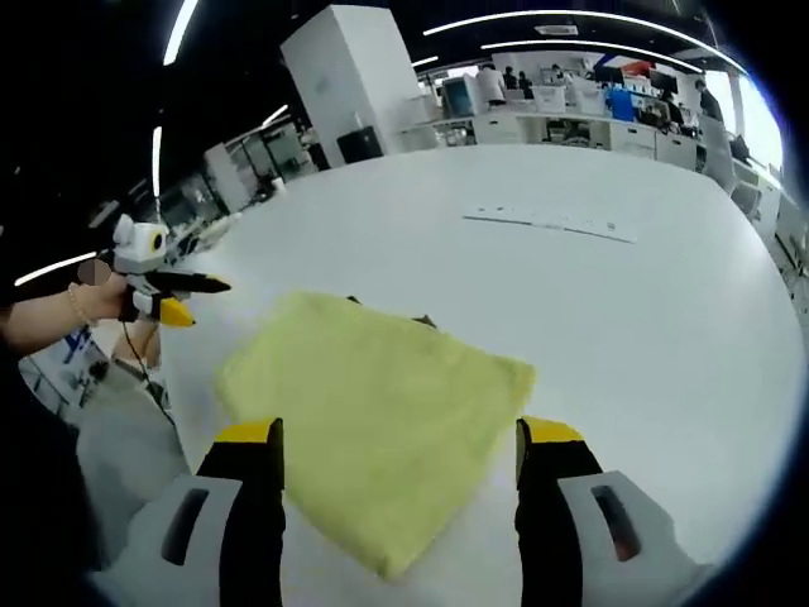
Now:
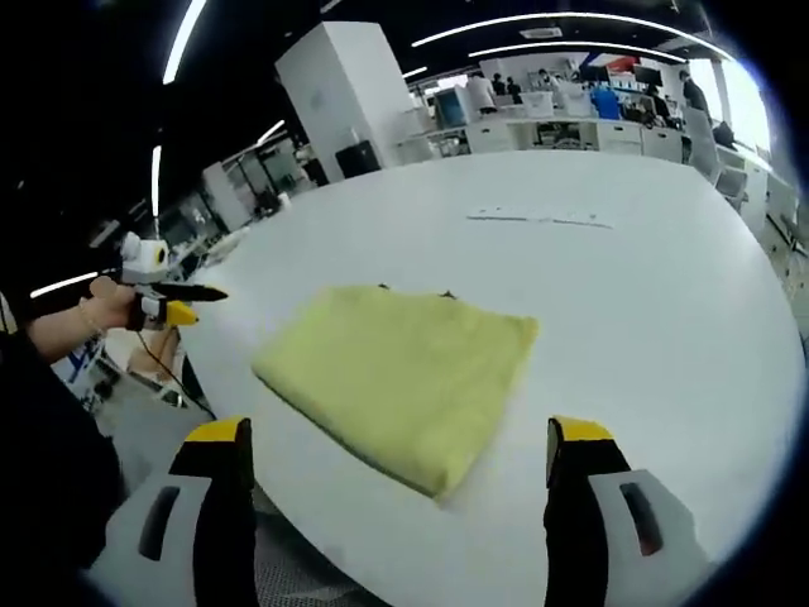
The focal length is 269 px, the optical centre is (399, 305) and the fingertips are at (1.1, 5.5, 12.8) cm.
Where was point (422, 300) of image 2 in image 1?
[396, 323]
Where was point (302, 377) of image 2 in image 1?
[256, 404]
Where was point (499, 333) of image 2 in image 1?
[486, 378]
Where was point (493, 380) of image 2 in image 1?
[473, 439]
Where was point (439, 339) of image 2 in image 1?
[412, 377]
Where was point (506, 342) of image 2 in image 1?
[493, 391]
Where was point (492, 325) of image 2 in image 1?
[478, 366]
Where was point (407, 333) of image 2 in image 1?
[372, 366]
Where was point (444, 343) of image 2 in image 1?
[418, 383]
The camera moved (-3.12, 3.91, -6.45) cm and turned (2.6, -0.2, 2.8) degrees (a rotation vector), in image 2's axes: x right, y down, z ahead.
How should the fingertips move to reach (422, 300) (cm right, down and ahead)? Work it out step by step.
Match in image 1: (396, 323)
Lens distortion: small
With the camera's turn undone = (396, 323) rotated by (-2.6, 0.2, -2.8) degrees = (398, 335)
Disparity in y = 335 - 300 = 35 px
Pixels from centre = 335 - 305 = 30 px
Depth = (focal length * move down - pixels from centre * move ahead) / disparity = (269 * 3.91 - 30 * (-6.45)) / 35 = (1051.79 - (-193.5)) / 35 = 1245.29 / 35 = 35.6 cm
Right of the camera = (x - centre x) * depth / focal length = (422 - 399) * 35.6 / 269 = 3.0 cm
Down from the camera = (y - centre y) * depth / focal length = (300 - 305) * 35.6 / 269 = -0.7 cm
From the fingertips = (right, down, depth) - fingertips = (3.0, -0.7, 35.6) - (1.1, 5.5, 12.8) = (1.9, -6.2, 22.8) cm
Would closing now pinch that exact spot? no
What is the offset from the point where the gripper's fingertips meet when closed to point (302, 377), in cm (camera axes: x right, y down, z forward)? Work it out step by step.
Match in image 1: (256, 404)
Lens distortion: too large to triangulate
Estimated depth ~ 32.7 cm
Right of the camera ~ -12.7 cm
Down from the camera ~ 9.5 cm
From the fingertips = (right, down, depth) - fingertips = (-12.7, 9.5, 32.7) - (1.1, 5.5, 12.8) = (-13.8, 4.0, 19.9) cm
Would closing now pinch that exact spot? no
